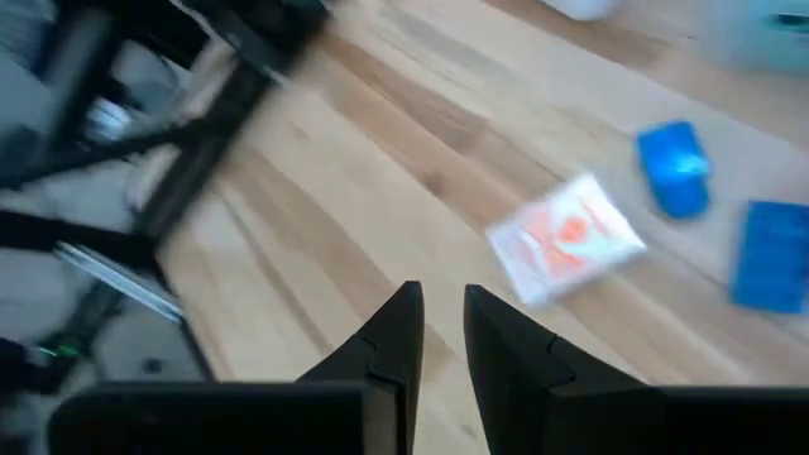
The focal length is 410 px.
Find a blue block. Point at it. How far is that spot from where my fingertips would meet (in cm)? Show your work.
Where the fingertips would meet: at (445, 299), depth ≈ 10.9 cm
Blue block: at (767, 285), depth ≈ 23.9 cm
Forward = object depth - fingertip depth = 23.9 - 10.9 = 13.0 cm
Right of the fingertips ≈ 20.2 cm
Down from the fingertips ≈ 1.4 cm
Total distance = √(forward² + right² + down²) = √(13.0² + 20.2² + 1.4²) = 24.1 cm
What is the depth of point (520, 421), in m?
0.067
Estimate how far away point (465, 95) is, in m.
0.390
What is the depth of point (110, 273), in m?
0.507
